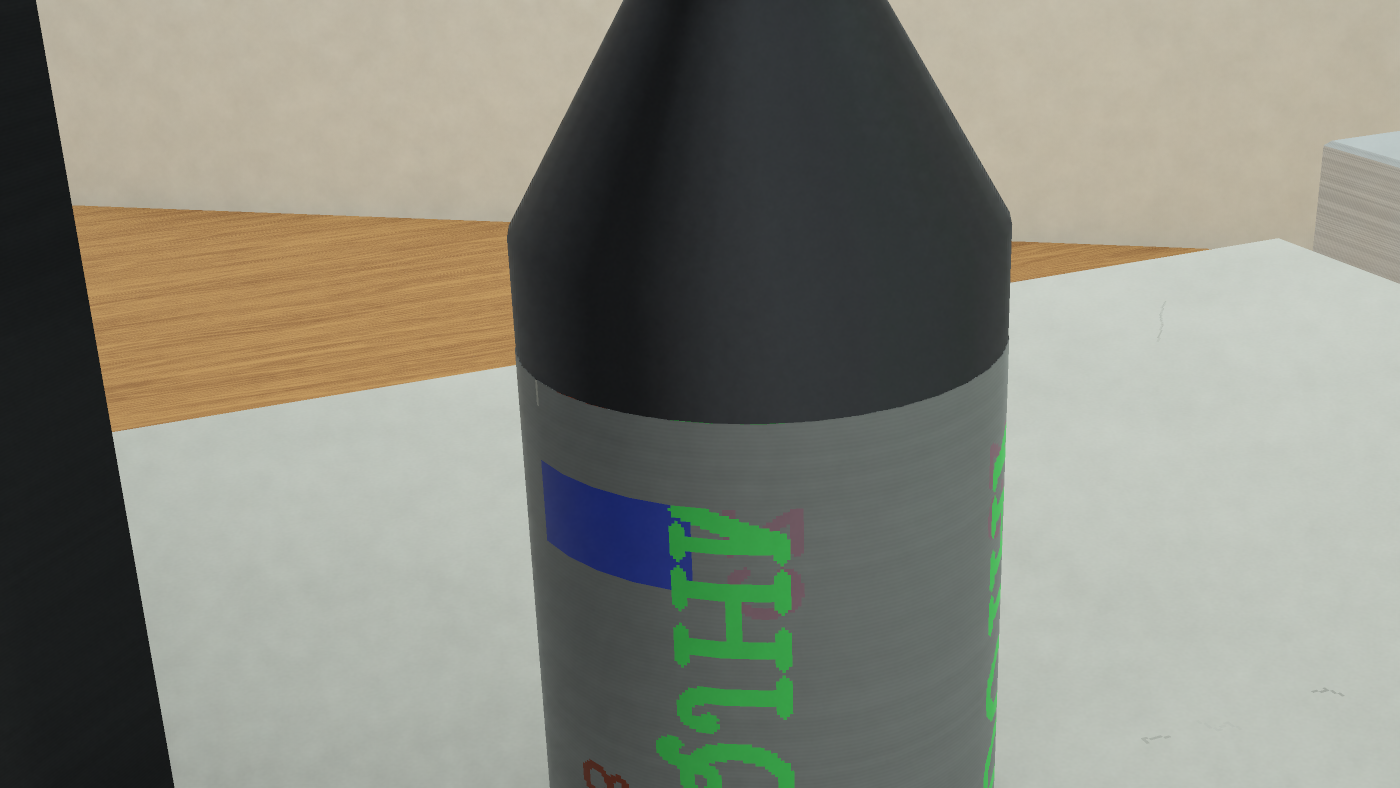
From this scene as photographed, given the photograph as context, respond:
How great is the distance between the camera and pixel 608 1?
9.251 ft

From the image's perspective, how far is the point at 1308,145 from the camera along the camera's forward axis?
262.4 centimetres

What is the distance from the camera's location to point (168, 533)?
0.339m

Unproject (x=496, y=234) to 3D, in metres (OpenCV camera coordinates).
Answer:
(-0.352, -0.276, 2.941)

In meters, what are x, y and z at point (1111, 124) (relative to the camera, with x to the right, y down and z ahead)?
(0.650, -0.426, 2.687)

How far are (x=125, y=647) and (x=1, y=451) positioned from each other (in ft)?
0.095

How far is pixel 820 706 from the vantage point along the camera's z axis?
185mm

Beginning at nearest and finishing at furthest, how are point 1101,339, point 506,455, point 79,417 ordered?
1. point 79,417
2. point 506,455
3. point 1101,339

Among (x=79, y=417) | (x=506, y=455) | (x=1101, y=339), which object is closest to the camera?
(x=79, y=417)

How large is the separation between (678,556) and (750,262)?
3.3 cm

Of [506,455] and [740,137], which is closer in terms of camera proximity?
[740,137]

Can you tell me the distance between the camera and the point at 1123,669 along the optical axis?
0.279 metres

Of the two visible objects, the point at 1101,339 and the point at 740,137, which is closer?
the point at 740,137

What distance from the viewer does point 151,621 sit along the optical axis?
12.04 inches

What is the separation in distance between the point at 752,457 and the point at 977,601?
0.037m

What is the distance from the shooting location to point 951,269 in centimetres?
17.4

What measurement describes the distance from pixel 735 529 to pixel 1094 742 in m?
0.108

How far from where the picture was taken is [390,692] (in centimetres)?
28.0

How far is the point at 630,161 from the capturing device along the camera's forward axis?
17.4cm

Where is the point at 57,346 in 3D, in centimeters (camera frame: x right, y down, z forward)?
(-6.2, -0.5, 16.5)

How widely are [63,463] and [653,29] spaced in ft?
0.241

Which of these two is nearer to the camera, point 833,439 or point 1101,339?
point 833,439

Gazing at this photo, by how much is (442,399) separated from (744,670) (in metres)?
0.231
